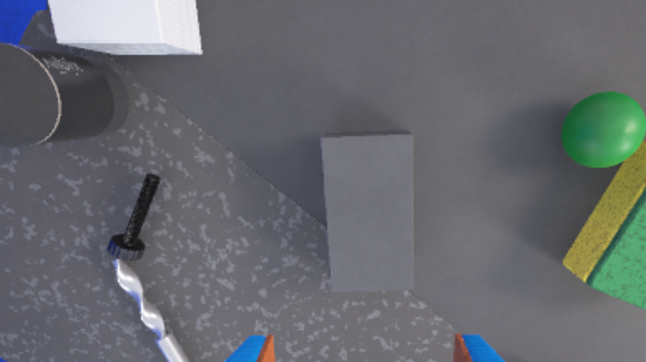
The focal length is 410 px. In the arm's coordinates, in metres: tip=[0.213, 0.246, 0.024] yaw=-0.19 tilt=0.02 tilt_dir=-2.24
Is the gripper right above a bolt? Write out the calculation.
Bolt: pixel (132, 241)
Where the gripper would land: (365, 277)
Gap right in the picture ~ -0.141 m
Gap up in the picture ~ 0.016 m
Picture right, in the arm's axes = (cos(yaw), sin(yaw)) = (cos(-0.19), sin(-0.19)) = (0.982, -0.189)
Picture up, in the arm's axes = (-sin(yaw), cos(yaw)) = (0.189, 0.982)
Move = gap right * picture right + gap up * picture up = -0.141 * (0.982, -0.189) + 0.016 * (0.189, 0.982) = (-0.135, 0.042) m
New position = tip + move = (0.213, 0.246) + (-0.135, 0.042) = (0.078, 0.288) m
Length of the move = sqrt((-0.135)**2 + 0.042**2) = 0.141 m
Lined up (within 0.02 m)? 0.141 >= 0.02, so no
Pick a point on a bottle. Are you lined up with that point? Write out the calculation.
Bottle: pixel (29, 95)
Where the gripper would land: (365, 277)
Gap right in the picture ~ -0.136 m
Gap up in the picture ~ 0.098 m
Picture right, in the arm's axes = (cos(yaw), sin(yaw)) = (cos(-0.19), sin(-0.19)) = (0.982, -0.189)
Picture up, in the arm's axes = (-sin(yaw), cos(yaw)) = (0.189, 0.982)
Move = gap right * picture right + gap up * picture up = -0.136 * (0.982, -0.189) + 0.098 * (0.189, 0.982) = (-0.115, 0.122) m
New position = tip + move = (0.213, 0.246) + (-0.115, 0.122) = (0.098, 0.368) m
Length of the move = sqrt((-0.115)**2 + 0.122**2) = 0.168 m
Lined up (within 0.02 m)? 0.168 >= 0.02, so no
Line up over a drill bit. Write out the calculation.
Drill bit: pixel (158, 327)
Where the gripper would land: (365, 277)
Gap right in the picture ~ -0.138 m
Gap up in the picture ~ -0.046 m
Picture right, in the arm's axes = (cos(yaw), sin(yaw)) = (cos(-0.19), sin(-0.19)) = (0.982, -0.189)
Picture up, in the arm's axes = (-sin(yaw), cos(yaw)) = (0.189, 0.982)
Move = gap right * picture right + gap up * picture up = -0.138 * (0.982, -0.189) + (-0.046) * (0.189, 0.982) = (-0.144, -0.019) m
New position = tip + move = (0.213, 0.246) + (-0.144, -0.019) = (0.069, 0.227) m
Length of the move = sqrt((-0.144)**2 + (-0.019)**2) = 0.145 m
Lined up before the move (within 0.02 m)? 0.145 >= 0.02, so no
